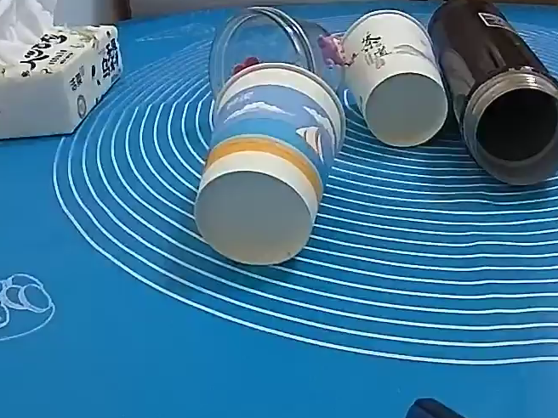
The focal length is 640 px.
From the camera's view, which way should the matt paper cup at <277, 135> not be slid if it is meant to get closer to the white paper cup at <395, 81> sideways: left or right?
left
If the photo were rotated 180 degrees, which side of the white paper cup at <395, 81> would the matt paper cup at <277, 135> be on, right or left?
right
